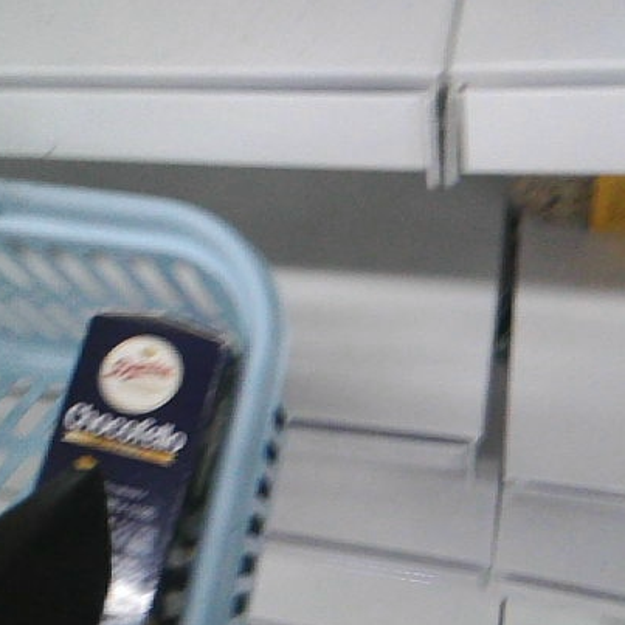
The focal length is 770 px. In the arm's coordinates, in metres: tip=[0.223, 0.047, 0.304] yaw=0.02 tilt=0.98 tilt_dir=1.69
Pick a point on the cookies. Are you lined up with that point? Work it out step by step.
Cookies: pixel (137, 435)
Spot straight below the gripper: below the picture
Error right in the picture ~ -0.081 m
Error up in the picture ~ 0.059 m
Picture right, in the arm's axes = (cos(yaw), sin(yaw)) = (cos(0.02), sin(0.02)) = (1.000, 0.020)
Picture up, in the arm's axes = (-sin(yaw), cos(yaw)) = (-0.020, 1.000)
Move = error right * picture right + error up * picture up = -0.081 * (1.000, 0.020) + 0.059 * (-0.020, 1.000) = (-0.082, 0.057) m
New position = tip + move = (0.223, 0.047) + (-0.082, 0.057) = (0.141, 0.104) m
Distance to move = sqrt((-0.082)**2 + 0.057**2) = 0.100 m
Lined up (within 0.02 m)? 0.100 >= 0.02, so no
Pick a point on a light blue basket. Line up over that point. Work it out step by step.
Light blue basket: pixel (245, 295)
Spot straight below the gripper: below the picture
Error right in the picture ~ -0.055 m
Error up in the picture ~ 0.109 m
Picture right, in the arm's axes = (cos(yaw), sin(yaw)) = (cos(0.02), sin(0.02)) = (1.000, 0.020)
Picture up, in the arm's axes = (-sin(yaw), cos(yaw)) = (-0.020, 1.000)
Move = error right * picture right + error up * picture up = -0.055 * (1.000, 0.020) + 0.109 * (-0.020, 1.000) = (-0.057, 0.108) m
New position = tip + move = (0.223, 0.047) + (-0.057, 0.108) = (0.166, 0.155) m
Distance to move = sqrt((-0.057)**2 + 0.108**2) = 0.122 m
Lined up to begin with (within 0.02 m)? 0.122 >= 0.02, so no
